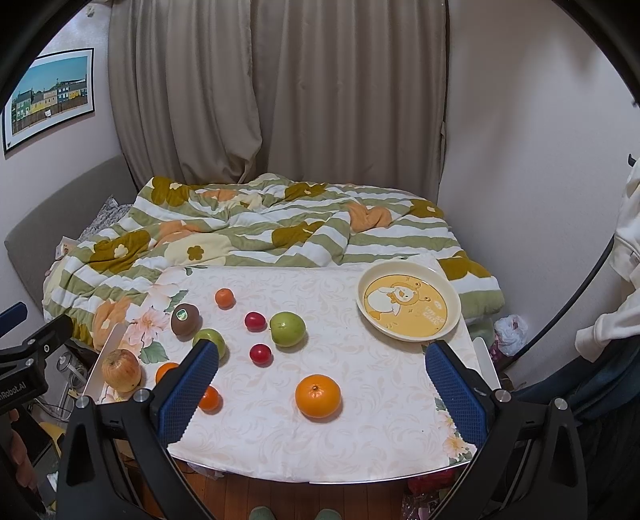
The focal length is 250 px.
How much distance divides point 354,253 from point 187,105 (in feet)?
4.322

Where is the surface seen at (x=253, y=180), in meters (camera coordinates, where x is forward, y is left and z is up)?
(1.487, 0.442, 0.610)

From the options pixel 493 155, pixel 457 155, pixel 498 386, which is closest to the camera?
pixel 498 386

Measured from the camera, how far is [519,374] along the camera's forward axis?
0.634 meters

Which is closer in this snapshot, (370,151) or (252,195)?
(252,195)

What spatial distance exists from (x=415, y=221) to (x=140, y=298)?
46.24 inches

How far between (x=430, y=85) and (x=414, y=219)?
0.893m

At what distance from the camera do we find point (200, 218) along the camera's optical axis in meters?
1.011

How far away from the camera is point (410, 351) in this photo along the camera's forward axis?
1.200 ft

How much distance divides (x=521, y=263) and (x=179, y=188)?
1.570 meters

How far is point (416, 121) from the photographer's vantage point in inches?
47.62

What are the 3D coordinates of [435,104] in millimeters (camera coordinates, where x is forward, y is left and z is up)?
(1078, -681, 997)

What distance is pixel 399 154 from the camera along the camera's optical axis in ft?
4.588

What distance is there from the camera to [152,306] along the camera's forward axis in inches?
16.87

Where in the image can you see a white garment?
(627, 243)

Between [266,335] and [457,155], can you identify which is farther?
[457,155]

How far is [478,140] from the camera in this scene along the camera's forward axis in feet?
2.794

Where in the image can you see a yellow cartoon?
[409, 306]

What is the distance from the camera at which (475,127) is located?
0.848 m

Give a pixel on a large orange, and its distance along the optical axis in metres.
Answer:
(318, 396), 0.270 metres
